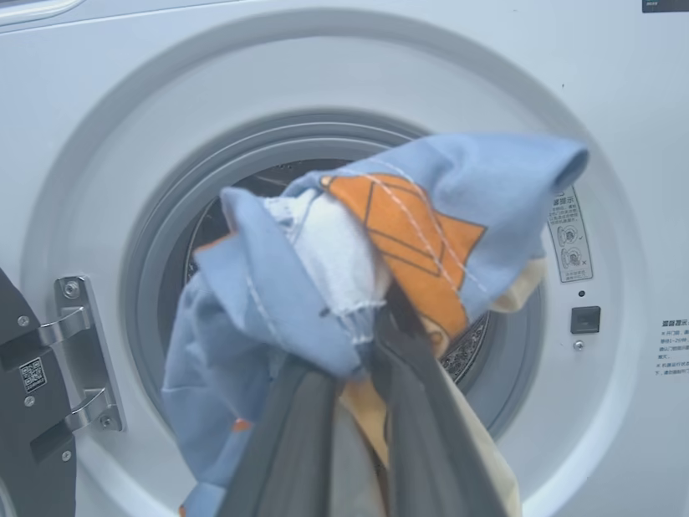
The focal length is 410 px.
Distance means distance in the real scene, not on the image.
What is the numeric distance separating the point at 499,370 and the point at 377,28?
0.269 m

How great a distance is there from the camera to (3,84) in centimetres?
27.3

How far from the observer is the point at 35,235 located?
301mm

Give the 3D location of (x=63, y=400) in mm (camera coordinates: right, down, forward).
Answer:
(-206, 104, 316)

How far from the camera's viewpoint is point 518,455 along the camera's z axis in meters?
0.350

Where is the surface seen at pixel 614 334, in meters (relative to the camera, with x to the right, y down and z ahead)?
(0.210, 0.060, 0.311)

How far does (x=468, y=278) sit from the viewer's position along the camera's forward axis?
80 millimetres

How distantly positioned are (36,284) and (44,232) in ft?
0.133

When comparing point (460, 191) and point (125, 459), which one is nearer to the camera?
point (460, 191)

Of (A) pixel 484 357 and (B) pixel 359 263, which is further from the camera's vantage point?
(A) pixel 484 357

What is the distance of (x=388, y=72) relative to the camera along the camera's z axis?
27.0cm

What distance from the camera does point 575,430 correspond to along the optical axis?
0.336 metres

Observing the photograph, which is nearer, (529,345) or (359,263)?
(359,263)

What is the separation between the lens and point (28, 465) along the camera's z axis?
0.283 meters

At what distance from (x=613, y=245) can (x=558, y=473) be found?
20.0 cm

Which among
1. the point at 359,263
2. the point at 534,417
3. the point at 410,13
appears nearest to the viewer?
the point at 359,263

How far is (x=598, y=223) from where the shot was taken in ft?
0.947

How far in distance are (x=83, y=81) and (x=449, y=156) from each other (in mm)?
284

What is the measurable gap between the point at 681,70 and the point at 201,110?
0.324 m

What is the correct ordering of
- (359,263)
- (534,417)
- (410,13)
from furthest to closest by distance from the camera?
(534,417)
(410,13)
(359,263)

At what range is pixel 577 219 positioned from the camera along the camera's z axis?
0.291m

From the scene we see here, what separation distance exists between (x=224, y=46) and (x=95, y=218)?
0.158 meters

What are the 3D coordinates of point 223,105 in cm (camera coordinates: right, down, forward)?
(-8.4, -10.6, 28.4)
